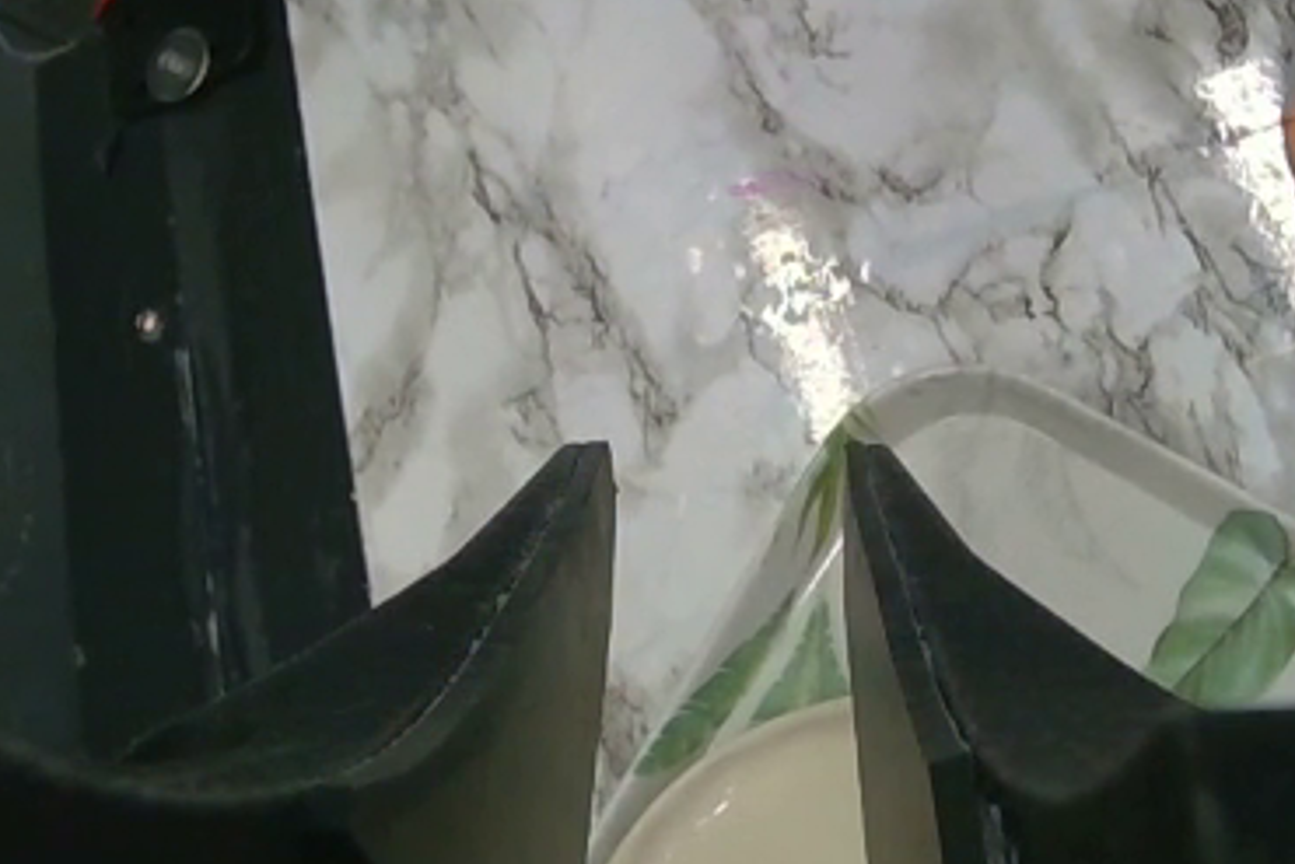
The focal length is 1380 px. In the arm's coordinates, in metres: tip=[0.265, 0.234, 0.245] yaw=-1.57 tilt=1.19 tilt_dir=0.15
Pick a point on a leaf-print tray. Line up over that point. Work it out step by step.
Leaf-print tray: at (1230, 501)
Spot straight below the gripper: (1079, 613)
Offset right in the image ≈ 0.041 m
Offset up in the image ≈ 0.024 m
Image right, in the arm's axes = (cos(yaw), sin(yaw)) = (cos(-1.57), sin(-1.57)) = (0.001, -1.000)
Image up, in the arm's axes = (-sin(yaw), cos(yaw)) = (1.000, 0.001)
Move = offset right · image right + offset up · image up = 0.041 · (0.001, -1.000) + 0.024 · (1.000, 0.001) = (0.024, -0.041) m
New position = tip + move = (0.265, 0.234) + (0.024, -0.041) = (0.289, 0.193) m
Distance to move = √(0.024² + (-0.041)²) = 0.048 m
Lined up already (within 0.02 m)? 0.048 ≥ 0.02, so no
